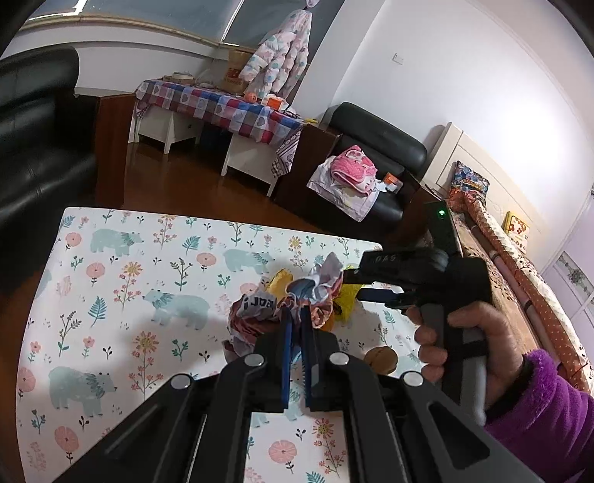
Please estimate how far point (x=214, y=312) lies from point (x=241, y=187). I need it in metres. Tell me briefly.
Close to 1.39 m.

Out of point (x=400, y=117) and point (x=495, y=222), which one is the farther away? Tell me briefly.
Looks like point (x=400, y=117).

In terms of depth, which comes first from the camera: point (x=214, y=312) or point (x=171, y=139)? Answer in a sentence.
That's point (x=214, y=312).

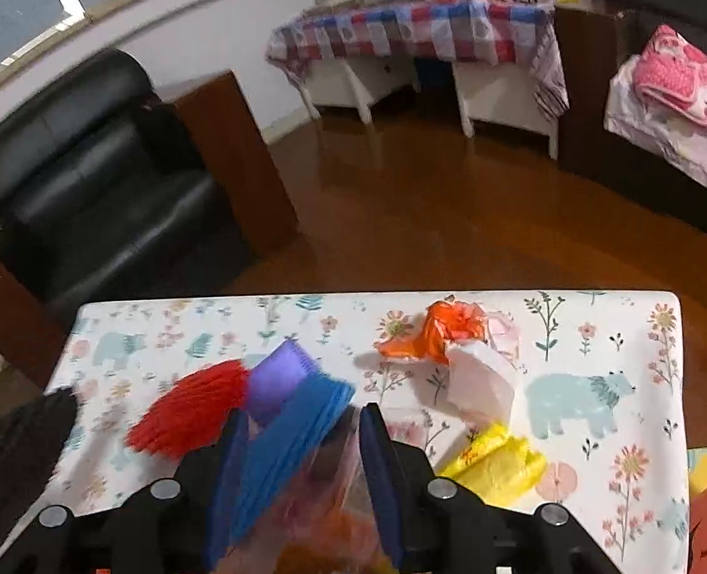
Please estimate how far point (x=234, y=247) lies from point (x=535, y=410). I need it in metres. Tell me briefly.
Close to 0.96 m.

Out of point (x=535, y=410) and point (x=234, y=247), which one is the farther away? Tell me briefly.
Looks like point (x=234, y=247).

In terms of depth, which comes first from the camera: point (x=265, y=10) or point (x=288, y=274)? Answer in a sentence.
That's point (x=288, y=274).

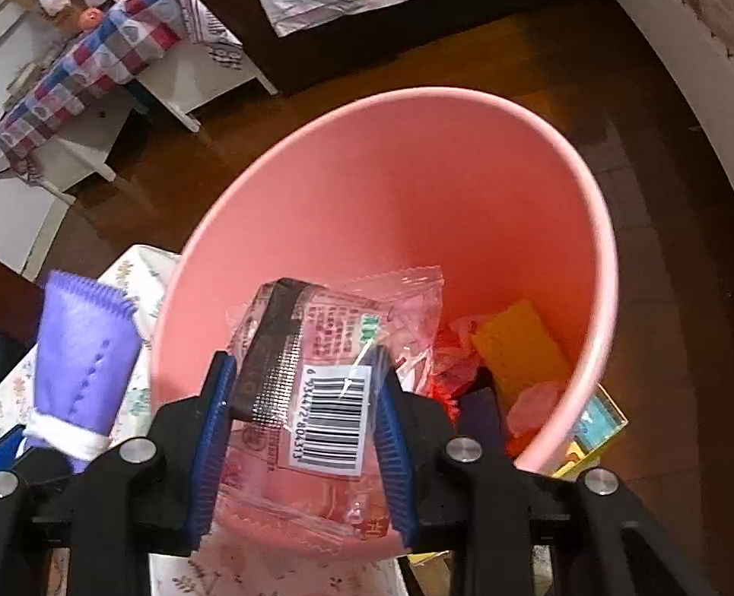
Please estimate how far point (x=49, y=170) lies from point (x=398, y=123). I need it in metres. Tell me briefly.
Close to 2.06 m.

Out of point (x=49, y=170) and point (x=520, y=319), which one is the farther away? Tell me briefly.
Looks like point (x=49, y=170).

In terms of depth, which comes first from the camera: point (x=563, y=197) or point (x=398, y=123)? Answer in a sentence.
That's point (x=563, y=197).

